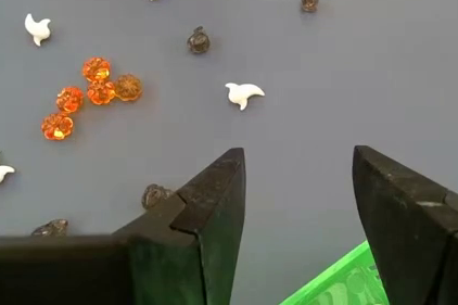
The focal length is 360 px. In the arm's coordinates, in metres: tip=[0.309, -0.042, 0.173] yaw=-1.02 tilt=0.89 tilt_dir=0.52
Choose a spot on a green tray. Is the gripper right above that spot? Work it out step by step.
Green tray: at (364, 289)
Going straight down, the gripper lands at: (267, 255)
Offset right in the image: about 0.067 m
Offset up in the image: about -0.022 m
Image right, in the arm's axes = (cos(yaw), sin(yaw)) = (cos(-1.02), sin(-1.02)) = (0.523, -0.852)
Image up, in the arm's axes = (-sin(yaw), cos(yaw)) = (0.852, 0.523)
Move = offset right * image right + offset up * image up = 0.067 * (0.523, -0.852) + (-0.022) * (0.852, 0.523) = (0.016, -0.069) m
Goal = tip + move = (0.309, -0.042) + (0.016, -0.069) = (0.325, -0.111) m
Length of the move = sqrt(0.016^2 + (-0.069)^2) = 0.071 m
Lined up (within 0.02 m)? 0.071 >= 0.02, so no
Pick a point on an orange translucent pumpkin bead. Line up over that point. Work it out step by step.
Orange translucent pumpkin bead: at (96, 66)
Going straight down, the gripper lands at: (267, 255)
Offset right in the image: about -0.153 m
Offset up in the image: about 0.152 m
Image right, in the arm's axes = (cos(yaw), sin(yaw)) = (cos(-1.02), sin(-1.02)) = (0.523, -0.852)
Image up, in the arm's axes = (-sin(yaw), cos(yaw)) = (0.852, 0.523)
Move = offset right * image right + offset up * image up = -0.153 * (0.523, -0.852) + 0.152 * (0.852, 0.523) = (0.049, 0.210) m
Goal = tip + move = (0.309, -0.042) + (0.049, 0.210) = (0.358, 0.168) m
Length of the move = sqrt(0.049^2 + 0.210^2) = 0.216 m
Lined up already (within 0.02 m)? 0.216 >= 0.02, so no
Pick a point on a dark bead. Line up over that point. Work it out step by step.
Dark bead: at (199, 42)
Going straight down, the gripper lands at: (267, 255)
Offset right in the image: about -0.065 m
Offset up in the image: about 0.181 m
Image right, in the arm's axes = (cos(yaw), sin(yaw)) = (cos(-1.02), sin(-1.02)) = (0.523, -0.852)
Image up, in the arm's axes = (-sin(yaw), cos(yaw)) = (0.852, 0.523)
Move = offset right * image right + offset up * image up = -0.065 * (0.523, -0.852) + 0.181 * (0.852, 0.523) = (0.120, 0.150) m
Goal = tip + move = (0.309, -0.042) + (0.120, 0.150) = (0.429, 0.108) m
Length of the move = sqrt(0.120^2 + 0.150^2) = 0.192 m
Lined up already (within 0.02 m)? 0.192 >= 0.02, so no
